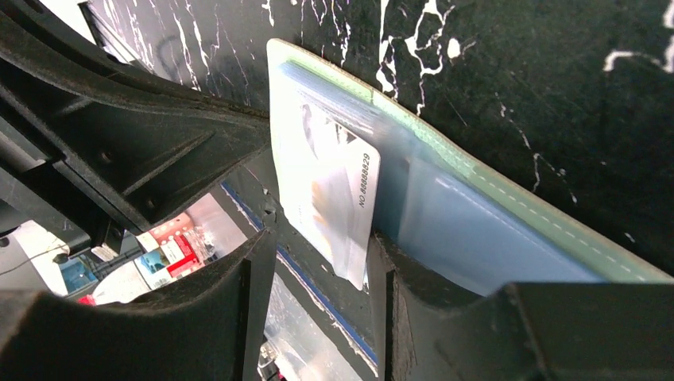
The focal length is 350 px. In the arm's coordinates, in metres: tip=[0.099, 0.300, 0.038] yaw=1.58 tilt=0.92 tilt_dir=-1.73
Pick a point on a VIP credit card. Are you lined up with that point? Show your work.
VIP credit card: at (326, 162)
Going straight down, the gripper lands at: (334, 225)
Gap right in the image: about -0.007 m
Gap up in the image: about 0.031 m
Image right, in the arm's axes = (cos(yaw), sin(yaw)) = (cos(1.58), sin(1.58)) = (-0.009, 1.000)
Image up, in the arm's axes = (-sin(yaw), cos(yaw)) = (-1.000, -0.009)
Move = gap right * image right + gap up * image up = -0.007 * (-0.009, 1.000) + 0.031 * (-1.000, -0.009) = (-0.031, -0.007) m
Goal = tip + move = (0.099, 0.300) + (-0.031, -0.007) = (0.068, 0.293) m
Length of the move = sqrt((-0.031)^2 + (-0.007)^2) = 0.032 m
Lined up (within 0.02 m)? 0.032 >= 0.02, so no
